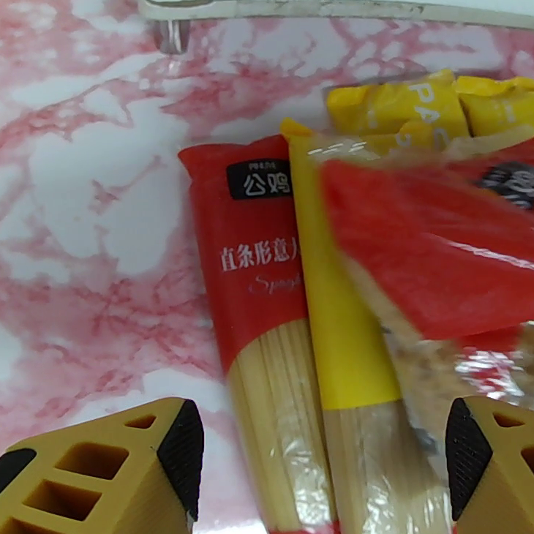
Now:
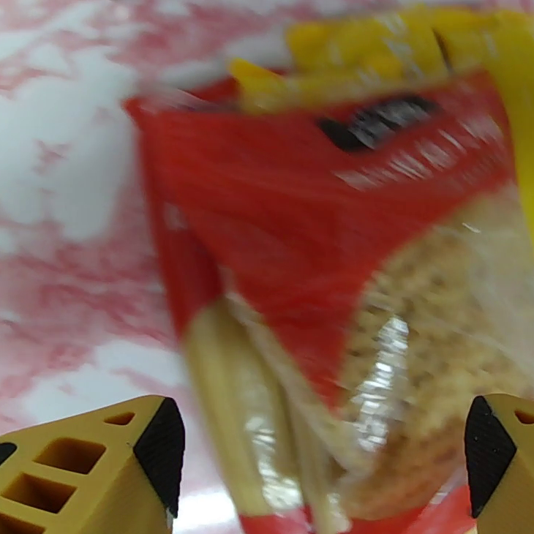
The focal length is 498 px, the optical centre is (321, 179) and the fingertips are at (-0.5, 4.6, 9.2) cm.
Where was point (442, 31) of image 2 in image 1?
[466, 99]
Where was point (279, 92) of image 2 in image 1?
[325, 152]
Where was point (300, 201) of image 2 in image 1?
[352, 249]
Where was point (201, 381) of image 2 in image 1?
[243, 408]
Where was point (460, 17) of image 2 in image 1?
[482, 85]
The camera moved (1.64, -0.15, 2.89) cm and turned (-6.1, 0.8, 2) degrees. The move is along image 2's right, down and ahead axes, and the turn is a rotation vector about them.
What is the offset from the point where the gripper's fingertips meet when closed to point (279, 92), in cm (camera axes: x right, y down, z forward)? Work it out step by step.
In image 1: (325, 152)
Lens distortion: small
With the camera's turn undone = (325, 152) rotated by (6.1, -0.8, -2) degrees = (316, 98)
Disparity in x = 316 − 279 = 37 px
Pixels from centre = 316 − 321 = -5 px
Depth = (focal length × move right − pixels from centre × move ahead) / disparity = (498 × 1.64 − (-5) × 2.89) / 37 = (816.72 − (-14.45)) / 37 = 831.17 / 37 = 22.5 cm
Right of the camera = (x − centre x) × depth / focal length = (279 − 321) × 22.5 / 498 = -1.9 cm
Down from the camera = (y − centre y) × depth / focal length = (92 − 179) × 22.5 / 498 = -3.9 cm
From the fingertips = (right, down, depth) − fingertips = (-1.9, -3.9, 22.5) − (-0.5, 4.6, 9.2) = (-1.4, -8.5, 13.3) cm
Between the fingers? no
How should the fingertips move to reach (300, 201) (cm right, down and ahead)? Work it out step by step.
In image 1: (352, 249)
Lens distortion: small
With the camera's turn undone = (352, 249) rotated by (6.1, -0.8, -2) degrees = (346, 195)
Disparity in x = 346 − 300 = 46 px
Pixels from centre = 346 − 321 = 25 px
Depth = (focal length × move right − pixels from centre × move ahead) / disparity = (498 × 1.64 − 25 × 2.89) / 46 = (816.72 − 72.25) / 46 = 744.47 / 46 = 16.2 cm
Right of the camera = (x − centre x) × depth / focal length = (300 − 321) × 16.2 / 498 = -0.7 cm
Down from the camera = (y − centre y) × depth / focal length = (201 − 179) × 16.2 / 498 = 0.7 cm
From the fingertips = (right, down, depth) − fingertips = (-0.7, 0.7, 16.2) − (-0.5, 4.6, 9.2) = (-0.2, -3.9, 7.0) cm
Between the fingers? no
